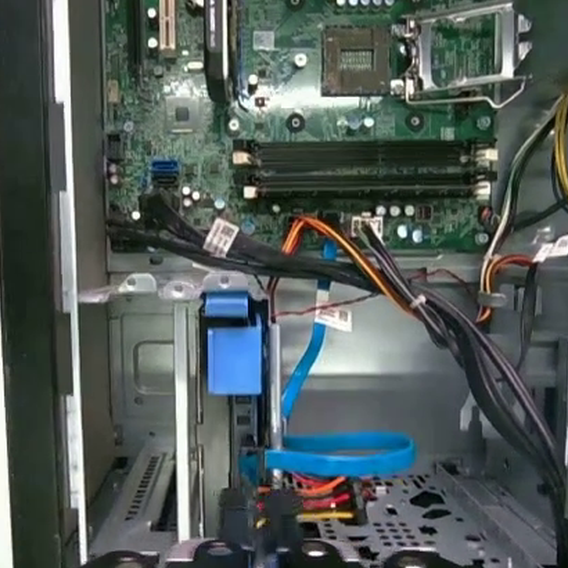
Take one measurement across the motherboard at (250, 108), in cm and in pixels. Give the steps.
Actual span ≈ 24.3 cm
Edge pixels: (105, 108), (492, 108)
Span in pixels = 492 - 105 = 387 px
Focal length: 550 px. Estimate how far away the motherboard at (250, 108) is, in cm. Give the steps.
Distance = focal length · actual span / span in pixels = 550 · 24.3 / 387 = 34.5 cm
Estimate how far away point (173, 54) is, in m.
0.34
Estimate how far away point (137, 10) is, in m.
0.34
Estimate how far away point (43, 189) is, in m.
0.20
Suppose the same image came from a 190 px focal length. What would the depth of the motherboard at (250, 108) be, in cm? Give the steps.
Distance = focal length · actual span / span in pixels = 190 · 24.3 / 387 = 11.9 cm
